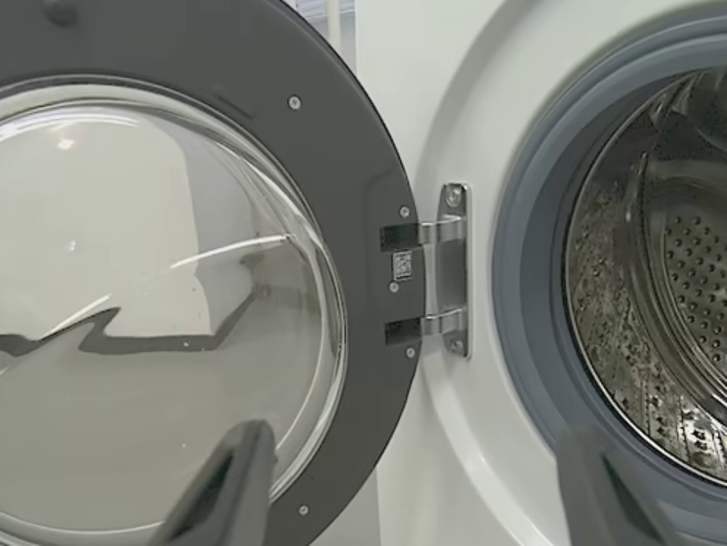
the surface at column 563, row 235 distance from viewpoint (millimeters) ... 548
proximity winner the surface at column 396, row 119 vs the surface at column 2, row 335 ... surface at column 2, row 335
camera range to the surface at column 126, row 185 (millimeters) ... 410
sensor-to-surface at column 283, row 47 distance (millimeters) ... 457
